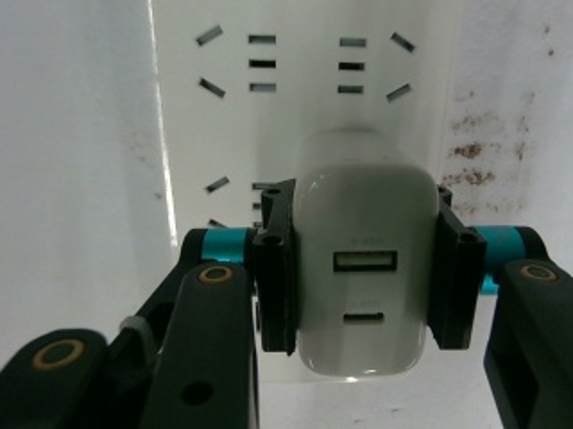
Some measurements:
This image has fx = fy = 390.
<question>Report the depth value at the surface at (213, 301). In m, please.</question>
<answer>About 0.068 m from the camera.</answer>
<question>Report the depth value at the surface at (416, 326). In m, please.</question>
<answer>About 0.092 m from the camera.</answer>
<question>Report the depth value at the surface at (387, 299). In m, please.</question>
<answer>About 0.089 m from the camera.</answer>
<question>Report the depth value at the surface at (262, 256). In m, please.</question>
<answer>About 0.082 m from the camera.</answer>
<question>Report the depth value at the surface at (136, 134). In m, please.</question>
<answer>About 0.147 m from the camera.</answer>
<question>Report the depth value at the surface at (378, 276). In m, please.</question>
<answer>About 0.088 m from the camera.</answer>
